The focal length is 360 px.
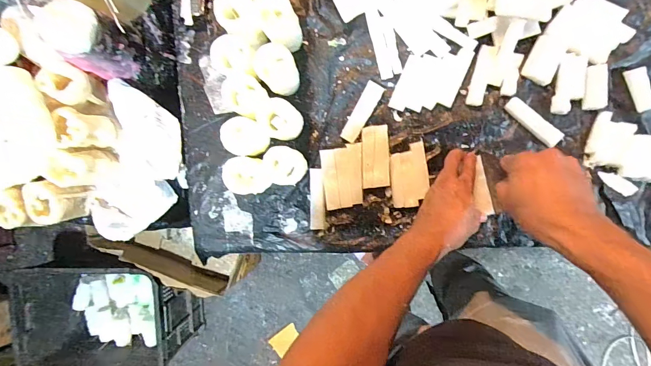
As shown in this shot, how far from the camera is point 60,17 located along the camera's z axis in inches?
18.66

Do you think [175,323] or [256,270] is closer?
[175,323]

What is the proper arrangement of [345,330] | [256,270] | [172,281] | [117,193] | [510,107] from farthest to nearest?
1. [256,270]
2. [172,281]
3. [117,193]
4. [510,107]
5. [345,330]

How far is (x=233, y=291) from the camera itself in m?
1.442

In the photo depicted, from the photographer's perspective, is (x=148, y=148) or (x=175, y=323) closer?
(x=148, y=148)

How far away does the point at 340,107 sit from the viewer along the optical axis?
1.920ft

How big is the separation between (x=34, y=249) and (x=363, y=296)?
2079mm

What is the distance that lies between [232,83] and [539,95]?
0.461 meters

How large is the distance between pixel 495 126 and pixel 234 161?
40.0 centimetres

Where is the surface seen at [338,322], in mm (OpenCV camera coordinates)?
(13, 142, 366)

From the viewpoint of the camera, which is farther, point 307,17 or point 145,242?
point 145,242

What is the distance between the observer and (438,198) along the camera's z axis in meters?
0.487

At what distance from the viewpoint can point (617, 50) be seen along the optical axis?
1.746 ft

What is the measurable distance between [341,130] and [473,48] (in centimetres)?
23.7

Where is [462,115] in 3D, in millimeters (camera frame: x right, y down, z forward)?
(215, -106, 567)

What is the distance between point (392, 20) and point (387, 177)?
0.244 m

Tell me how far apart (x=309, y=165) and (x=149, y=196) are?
0.921 feet

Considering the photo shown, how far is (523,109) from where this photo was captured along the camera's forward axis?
1.809 ft

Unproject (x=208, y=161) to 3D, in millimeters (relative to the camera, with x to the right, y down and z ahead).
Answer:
(-200, -37, 618)

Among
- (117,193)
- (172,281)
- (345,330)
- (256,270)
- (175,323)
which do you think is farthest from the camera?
(256,270)

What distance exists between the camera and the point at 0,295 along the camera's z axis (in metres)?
1.977

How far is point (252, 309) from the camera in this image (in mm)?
1453

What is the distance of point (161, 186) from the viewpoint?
0.616 metres
